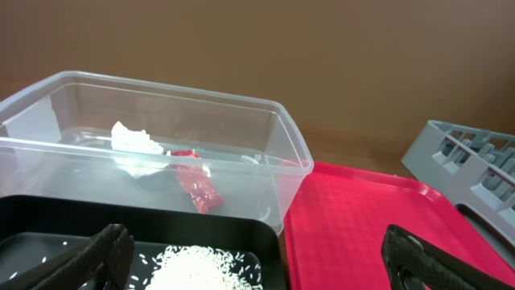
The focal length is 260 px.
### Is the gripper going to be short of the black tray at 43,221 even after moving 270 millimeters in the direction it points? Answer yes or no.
no

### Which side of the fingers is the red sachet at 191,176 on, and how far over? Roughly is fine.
left by 64 millimeters

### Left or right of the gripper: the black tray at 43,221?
left

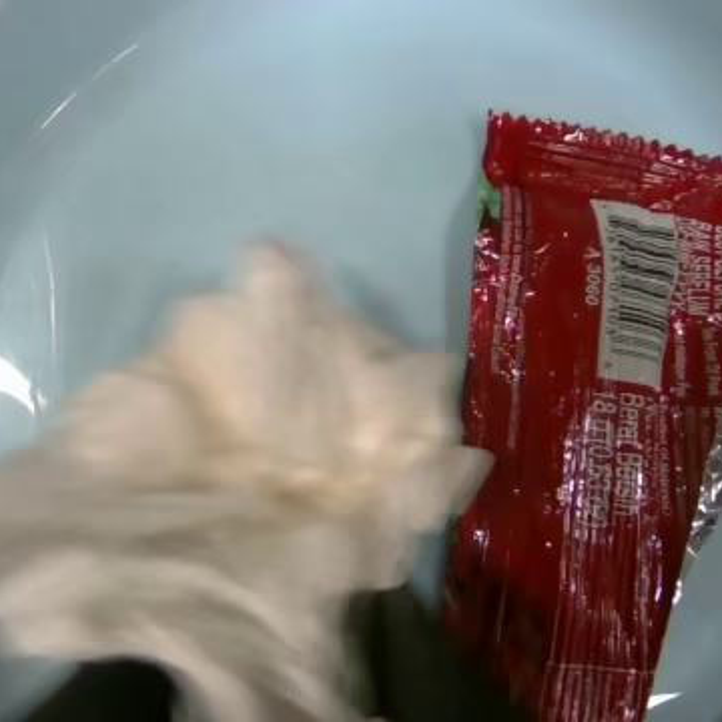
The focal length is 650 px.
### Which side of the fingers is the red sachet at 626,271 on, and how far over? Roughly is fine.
right by 59 millimeters

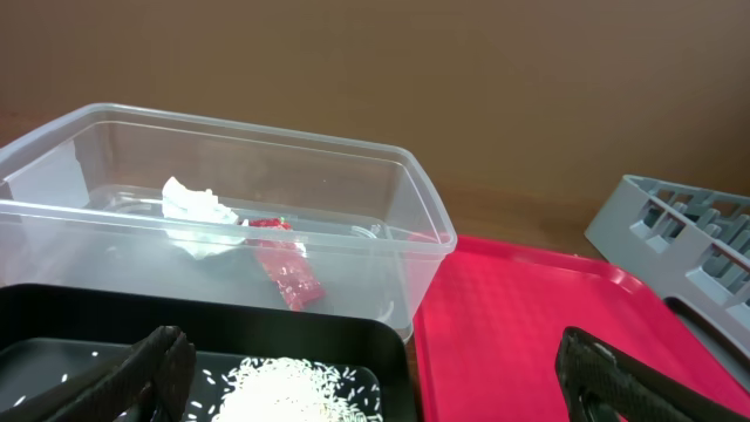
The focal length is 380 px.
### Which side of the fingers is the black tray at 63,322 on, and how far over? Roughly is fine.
left by 205 millimeters

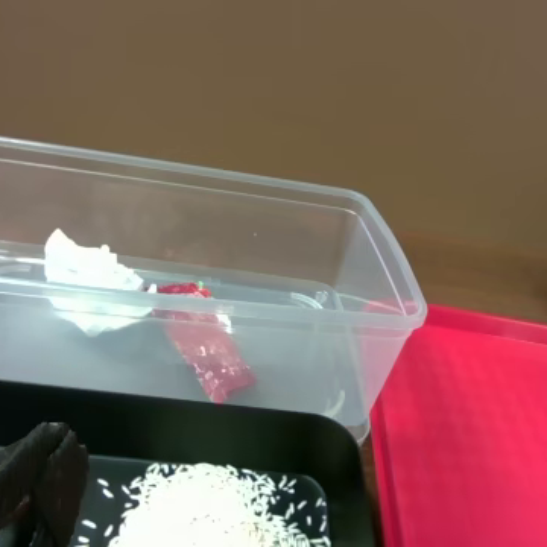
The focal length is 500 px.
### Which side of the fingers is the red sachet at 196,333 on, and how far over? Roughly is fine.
left by 64 millimeters

